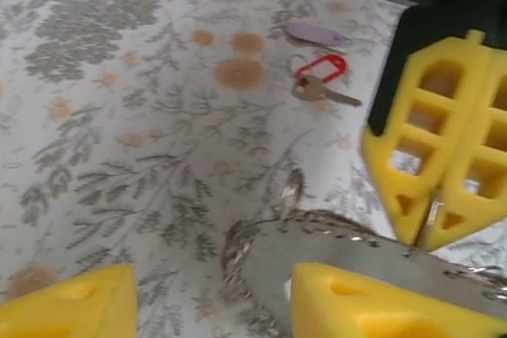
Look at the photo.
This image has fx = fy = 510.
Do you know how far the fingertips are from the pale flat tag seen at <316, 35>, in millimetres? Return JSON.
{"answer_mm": 369}
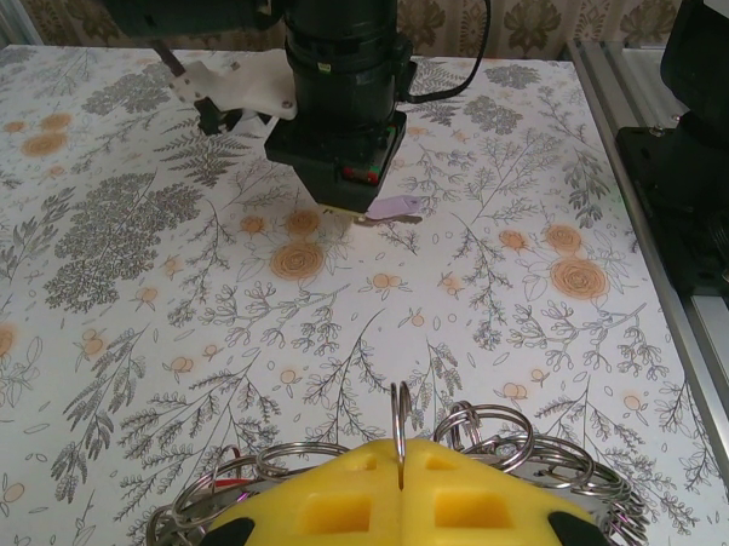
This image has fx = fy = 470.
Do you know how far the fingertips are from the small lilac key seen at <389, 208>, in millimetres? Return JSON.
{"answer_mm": 305}
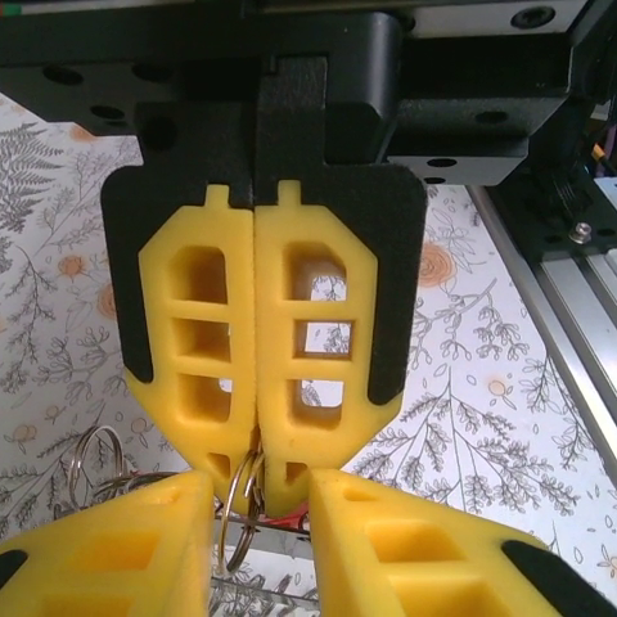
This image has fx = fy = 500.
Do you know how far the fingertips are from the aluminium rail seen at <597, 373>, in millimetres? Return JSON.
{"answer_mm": 265}
